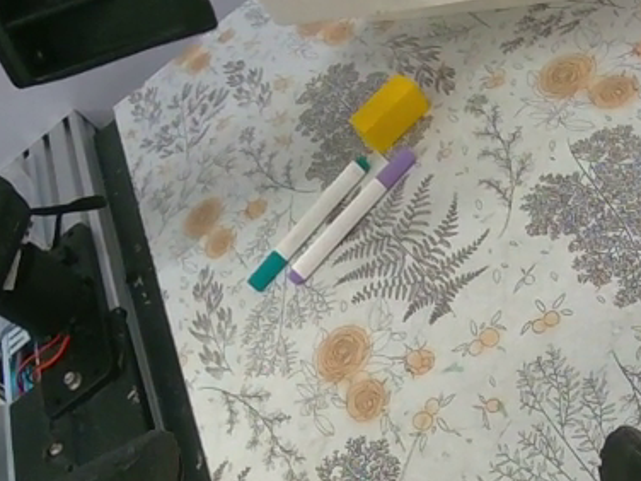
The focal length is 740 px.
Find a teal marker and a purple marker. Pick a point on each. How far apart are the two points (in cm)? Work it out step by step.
Teal marker: pixel (353, 173), depth ≈ 53.1 cm
Purple marker: pixel (404, 161), depth ≈ 51.8 cm
Gap in the image plane ≈ 3.7 cm
Depth gap = 53.1 - 51.8 = 1.3 cm
Total distance = sqrt(gap in the image plane^2 + depth gap^2) = sqrt(3.7^2 + 1.3^2) = 3.9 cm
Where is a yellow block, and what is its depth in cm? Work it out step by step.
Pixel: (394, 110)
Opposite edges: (363, 139), (416, 86)
Span in the image = sqrt((416 - 363)^2 + (139 - 86)^2) = 75 px
Real span ≈ 5.3 cm
Distance from the camera = focal length * real span / span in the image = 740 * 5.3 / 75 = 52.3 cm
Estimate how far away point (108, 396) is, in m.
0.548
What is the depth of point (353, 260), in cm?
50.4
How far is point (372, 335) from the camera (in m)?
0.465
